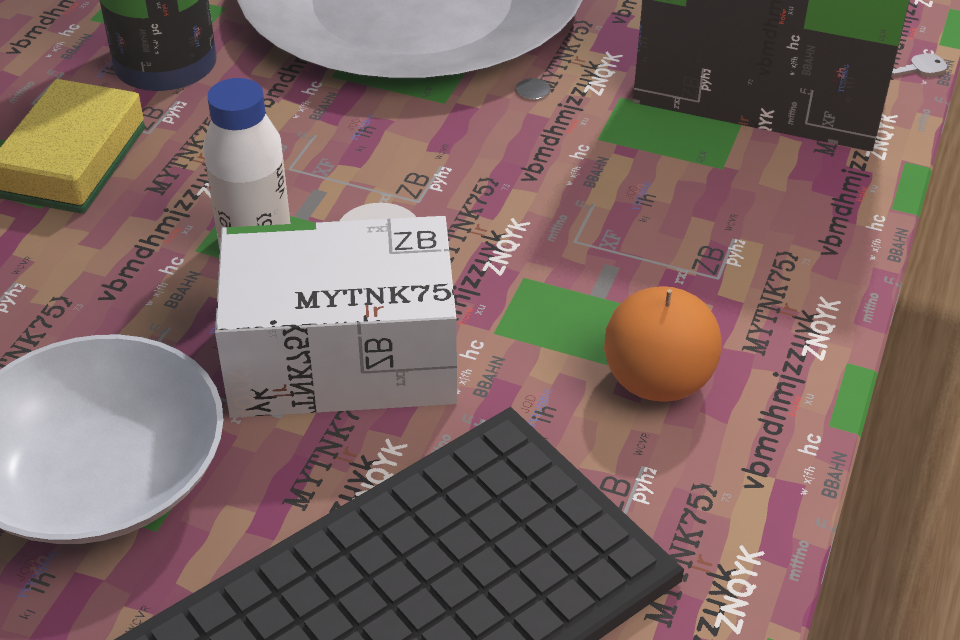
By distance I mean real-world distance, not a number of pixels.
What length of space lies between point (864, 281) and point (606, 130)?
200 millimetres

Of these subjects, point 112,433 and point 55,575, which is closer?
point 55,575

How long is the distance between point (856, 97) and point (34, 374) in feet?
1.69

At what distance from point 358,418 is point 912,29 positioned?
51.8cm

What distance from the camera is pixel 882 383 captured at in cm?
207.2

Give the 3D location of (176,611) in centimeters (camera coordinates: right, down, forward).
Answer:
(-13.9, 13.3, 67.4)

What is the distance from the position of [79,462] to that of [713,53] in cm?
46.0

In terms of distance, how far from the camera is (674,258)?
866mm

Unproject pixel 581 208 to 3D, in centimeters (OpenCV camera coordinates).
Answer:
(6.2, -6.8, 89.8)

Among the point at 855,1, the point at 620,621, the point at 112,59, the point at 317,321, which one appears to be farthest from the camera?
the point at 112,59

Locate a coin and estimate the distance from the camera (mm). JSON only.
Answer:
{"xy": [533, 89], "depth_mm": 981}

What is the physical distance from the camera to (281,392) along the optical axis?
765 millimetres

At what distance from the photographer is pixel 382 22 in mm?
1034

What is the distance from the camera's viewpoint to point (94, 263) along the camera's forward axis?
861 millimetres

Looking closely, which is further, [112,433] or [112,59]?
[112,59]

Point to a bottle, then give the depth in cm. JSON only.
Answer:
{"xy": [243, 158], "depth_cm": 80.5}

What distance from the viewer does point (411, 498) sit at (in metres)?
0.72

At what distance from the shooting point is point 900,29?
2.865 feet

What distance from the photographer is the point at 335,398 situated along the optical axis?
30.39 inches
